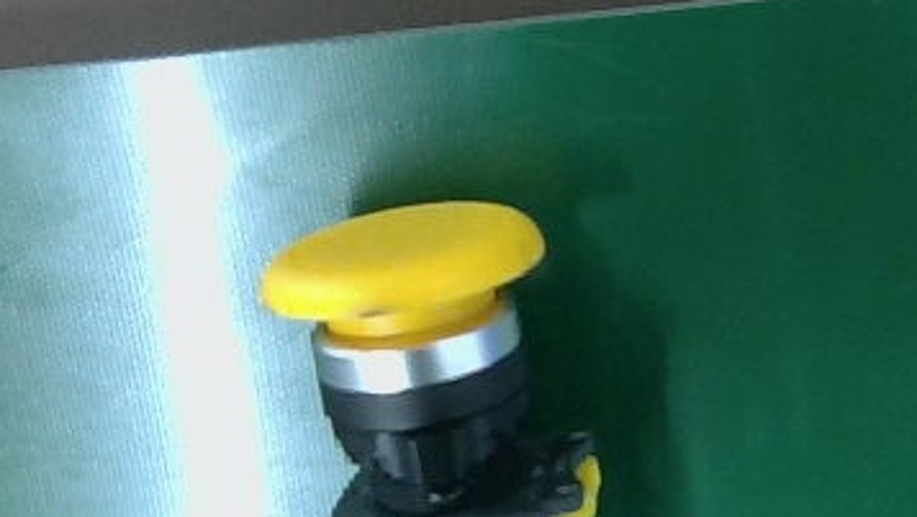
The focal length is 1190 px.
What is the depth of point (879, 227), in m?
0.180
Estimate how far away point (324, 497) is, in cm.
19.5
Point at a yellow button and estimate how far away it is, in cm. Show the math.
Pixel: (409, 271)
Edges: (267, 303), (543, 243)
Apparent size = √((543 - 267)² + (303 - 243)²) = 282 px
Real size ≈ 3.9 cm
Depth = focal length × real size / apparent size = 1190 × 3.9 / 282 = 16.5 cm
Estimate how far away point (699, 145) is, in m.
0.180
